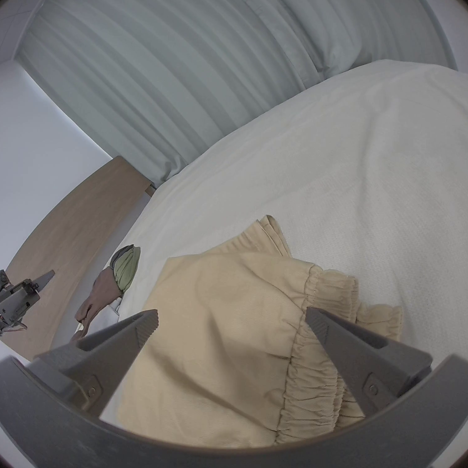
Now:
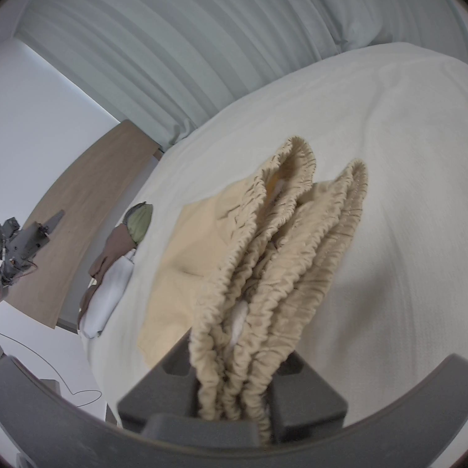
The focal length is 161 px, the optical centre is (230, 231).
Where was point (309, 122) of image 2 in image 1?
[299, 162]
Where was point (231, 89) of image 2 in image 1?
[219, 125]
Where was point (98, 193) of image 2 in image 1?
[88, 231]
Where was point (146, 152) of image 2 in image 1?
[138, 189]
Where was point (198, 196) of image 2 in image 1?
[183, 246]
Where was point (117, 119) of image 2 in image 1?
[110, 155]
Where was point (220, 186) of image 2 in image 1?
[205, 238]
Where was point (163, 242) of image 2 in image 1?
[147, 296]
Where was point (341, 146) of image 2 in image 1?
[338, 192]
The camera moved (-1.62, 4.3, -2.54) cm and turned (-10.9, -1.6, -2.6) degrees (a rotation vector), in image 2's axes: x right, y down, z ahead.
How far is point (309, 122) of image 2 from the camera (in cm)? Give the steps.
Match in image 1: (299, 162)
Lens distortion: too large to triangulate
Estimated depth ≈ 24.3 cm
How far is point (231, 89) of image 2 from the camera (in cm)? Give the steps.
Match in image 1: (219, 125)
Lens distortion: too large to triangulate
Estimated depth ≈ 84.8 cm
